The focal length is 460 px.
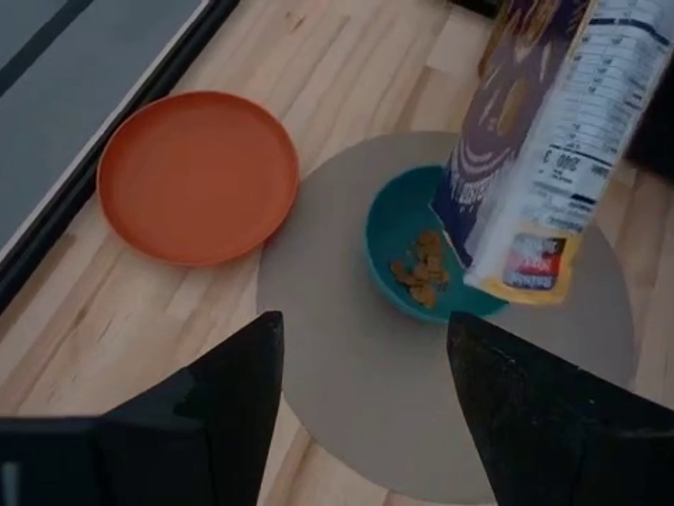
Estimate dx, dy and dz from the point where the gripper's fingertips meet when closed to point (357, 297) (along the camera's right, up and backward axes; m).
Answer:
(0.011, -0.024, -0.341)

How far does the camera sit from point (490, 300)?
1.350 ft

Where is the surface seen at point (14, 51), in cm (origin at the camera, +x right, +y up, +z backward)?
(-113.0, 70.6, -156.8)

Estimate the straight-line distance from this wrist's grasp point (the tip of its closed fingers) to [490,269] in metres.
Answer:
0.12

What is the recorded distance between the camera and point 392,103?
1.781ft

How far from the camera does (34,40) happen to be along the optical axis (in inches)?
62.71

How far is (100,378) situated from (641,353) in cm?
52.2

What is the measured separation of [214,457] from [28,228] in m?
0.47

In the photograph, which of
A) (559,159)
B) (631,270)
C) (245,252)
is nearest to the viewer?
(559,159)

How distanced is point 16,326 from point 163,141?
227 millimetres

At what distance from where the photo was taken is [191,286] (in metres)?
0.44

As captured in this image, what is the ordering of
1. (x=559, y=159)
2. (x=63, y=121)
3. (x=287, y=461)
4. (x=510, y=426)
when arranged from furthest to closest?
(x=63, y=121) → (x=287, y=461) → (x=559, y=159) → (x=510, y=426)

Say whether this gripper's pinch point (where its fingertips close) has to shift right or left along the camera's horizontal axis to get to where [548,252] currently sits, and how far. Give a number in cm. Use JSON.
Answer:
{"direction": "right", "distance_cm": 8.3}

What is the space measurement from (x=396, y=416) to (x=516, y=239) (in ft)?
0.87

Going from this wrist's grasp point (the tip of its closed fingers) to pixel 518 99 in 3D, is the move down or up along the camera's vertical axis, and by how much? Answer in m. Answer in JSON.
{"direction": "up", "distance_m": 0.101}

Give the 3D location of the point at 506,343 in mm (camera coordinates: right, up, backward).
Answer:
(32, -17, -86)

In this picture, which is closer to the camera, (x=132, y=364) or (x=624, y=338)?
(x=132, y=364)

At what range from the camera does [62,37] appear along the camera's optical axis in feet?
5.28

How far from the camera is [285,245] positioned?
464mm

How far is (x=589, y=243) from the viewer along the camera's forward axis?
0.49m

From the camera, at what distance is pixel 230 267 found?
0.45 metres

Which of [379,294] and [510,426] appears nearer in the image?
[510,426]

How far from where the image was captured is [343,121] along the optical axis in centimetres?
52.8

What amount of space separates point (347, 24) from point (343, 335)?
398mm

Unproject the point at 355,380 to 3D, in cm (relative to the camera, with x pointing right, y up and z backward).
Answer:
(1.7, -11.8, -42.2)
